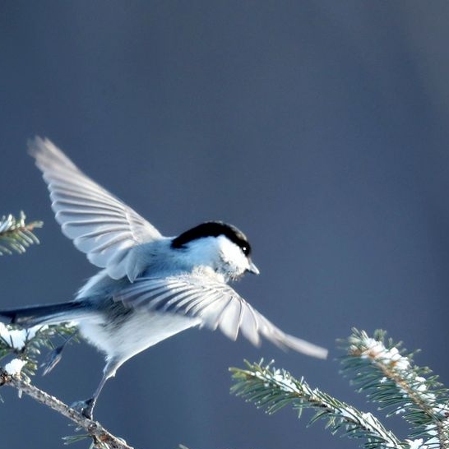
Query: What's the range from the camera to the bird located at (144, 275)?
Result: 31.5 cm
